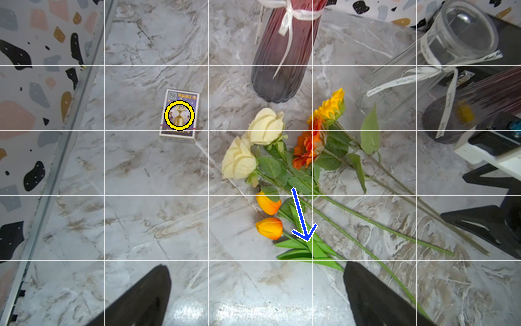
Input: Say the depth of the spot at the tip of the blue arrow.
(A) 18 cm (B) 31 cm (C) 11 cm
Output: (B) 31 cm
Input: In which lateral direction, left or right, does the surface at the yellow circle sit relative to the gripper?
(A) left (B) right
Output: (A) left
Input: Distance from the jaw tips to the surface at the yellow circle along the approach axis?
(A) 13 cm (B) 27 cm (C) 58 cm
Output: (B) 27 cm
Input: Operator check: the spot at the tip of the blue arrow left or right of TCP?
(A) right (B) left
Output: (A) right
